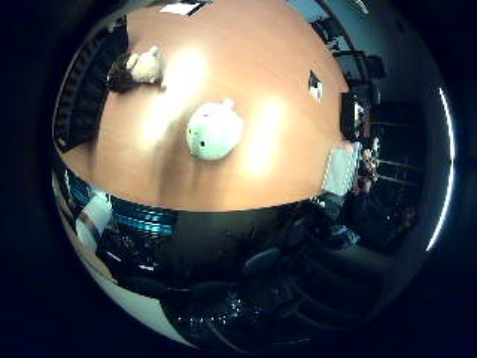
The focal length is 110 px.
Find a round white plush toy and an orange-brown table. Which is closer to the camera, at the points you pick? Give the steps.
Round white plush toy: at (213, 130), depth ≈ 19.5 cm
Orange-brown table: at (269, 51), depth ≈ 35.4 cm
Depths: 19.5 < 35.4
Closer to the camera: round white plush toy
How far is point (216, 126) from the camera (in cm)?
19.6
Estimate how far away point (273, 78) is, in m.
0.385
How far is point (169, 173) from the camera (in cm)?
25.4
